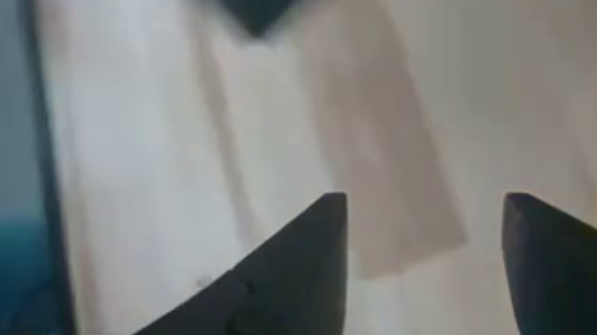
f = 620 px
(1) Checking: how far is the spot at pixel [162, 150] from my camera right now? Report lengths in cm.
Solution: 32.1 centimeters.
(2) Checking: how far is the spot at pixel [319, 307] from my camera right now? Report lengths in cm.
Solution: 7.7 centimeters.
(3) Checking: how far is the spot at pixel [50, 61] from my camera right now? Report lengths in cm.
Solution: 41.0 centimeters.
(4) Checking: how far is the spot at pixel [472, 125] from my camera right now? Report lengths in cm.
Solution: 20.6 centimeters.
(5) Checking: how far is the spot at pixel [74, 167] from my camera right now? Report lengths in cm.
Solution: 37.6 centimeters.
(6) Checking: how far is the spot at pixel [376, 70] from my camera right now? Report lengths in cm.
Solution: 23.6 centimeters.
